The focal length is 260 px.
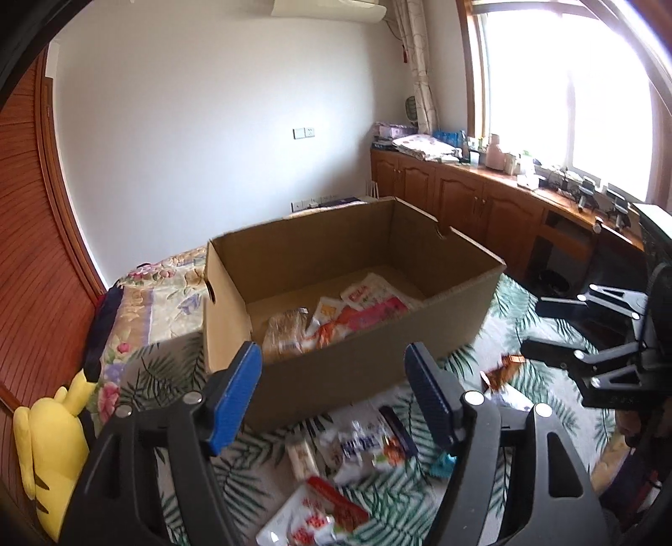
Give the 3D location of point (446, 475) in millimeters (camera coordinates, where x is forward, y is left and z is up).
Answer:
(169, -103, -181)

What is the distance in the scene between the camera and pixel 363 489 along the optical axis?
17.5 centimetres

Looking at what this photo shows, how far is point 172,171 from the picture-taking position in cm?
144.0

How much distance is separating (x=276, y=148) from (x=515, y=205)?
1616 millimetres

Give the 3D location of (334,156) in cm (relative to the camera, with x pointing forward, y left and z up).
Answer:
(193.6, -0.8, 99.3)

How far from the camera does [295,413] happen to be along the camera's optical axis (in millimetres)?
220

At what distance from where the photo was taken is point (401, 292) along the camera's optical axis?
0.40m

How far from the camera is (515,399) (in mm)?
214

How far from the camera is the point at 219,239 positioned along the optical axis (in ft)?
1.08

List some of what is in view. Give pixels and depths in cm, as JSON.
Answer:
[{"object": "open brown cardboard box", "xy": [349, 370], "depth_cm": 20.5}]

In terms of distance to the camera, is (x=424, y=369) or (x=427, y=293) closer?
(x=424, y=369)

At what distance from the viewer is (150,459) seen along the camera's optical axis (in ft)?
0.17

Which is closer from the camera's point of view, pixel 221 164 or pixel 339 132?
pixel 221 164

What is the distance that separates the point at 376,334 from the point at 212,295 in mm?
175

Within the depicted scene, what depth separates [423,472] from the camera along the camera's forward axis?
181mm

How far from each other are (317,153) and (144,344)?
1.79 m

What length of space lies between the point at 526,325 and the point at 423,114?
1.88m

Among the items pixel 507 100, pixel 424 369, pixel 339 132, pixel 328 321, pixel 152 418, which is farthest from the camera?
pixel 339 132
